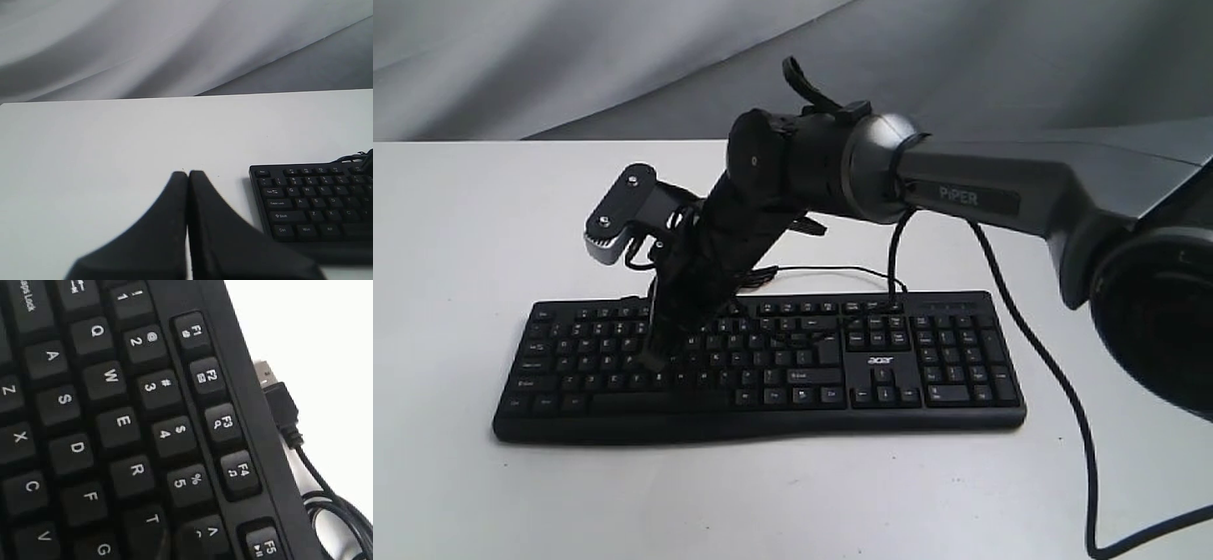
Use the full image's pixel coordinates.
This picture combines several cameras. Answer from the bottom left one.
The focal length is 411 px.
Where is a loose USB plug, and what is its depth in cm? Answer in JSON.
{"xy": [276, 389], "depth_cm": 17.4}
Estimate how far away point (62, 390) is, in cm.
15.4
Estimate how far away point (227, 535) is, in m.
0.147
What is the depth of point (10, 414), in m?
0.152
